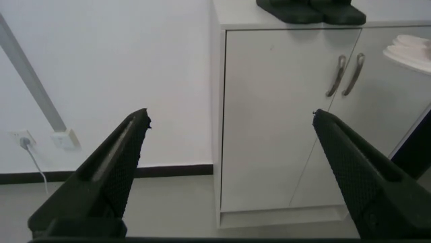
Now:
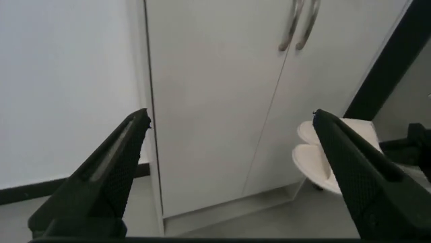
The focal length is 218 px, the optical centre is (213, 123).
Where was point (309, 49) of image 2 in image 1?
[355, 94]
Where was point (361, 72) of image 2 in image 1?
[416, 113]
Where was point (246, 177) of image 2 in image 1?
[294, 191]
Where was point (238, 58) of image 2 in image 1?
[291, 100]
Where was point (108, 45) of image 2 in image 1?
[196, 75]
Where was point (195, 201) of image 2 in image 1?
[247, 203]
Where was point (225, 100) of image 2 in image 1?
[278, 129]
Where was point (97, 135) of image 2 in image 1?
[178, 138]
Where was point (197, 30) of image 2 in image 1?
[262, 83]
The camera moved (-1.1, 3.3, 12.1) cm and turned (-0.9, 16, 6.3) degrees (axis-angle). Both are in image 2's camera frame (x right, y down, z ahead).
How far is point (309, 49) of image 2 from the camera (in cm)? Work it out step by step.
Same point in image 1: (355, 94)
Lens distortion: small
Corrected for the turn = (355, 94) rotated by (0.9, -16, -6.3) degrees = (277, 84)
Parallax in y = 84 - 49 = 35 px
Pixels from centre = 84 - 123 = -39 px
Depth = (focal length * move down - pixels from centre * move ahead) / parallax = (218 * 3.3 - (-39) * 12.1) / 35 = (719.4 - (-471.9)) / 35 = 1191.3 / 35 = 34.0 cm
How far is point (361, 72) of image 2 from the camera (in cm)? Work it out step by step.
Same point in image 1: (416, 113)
Lens distortion: too large to triangulate
Depth: about 42.5 cm
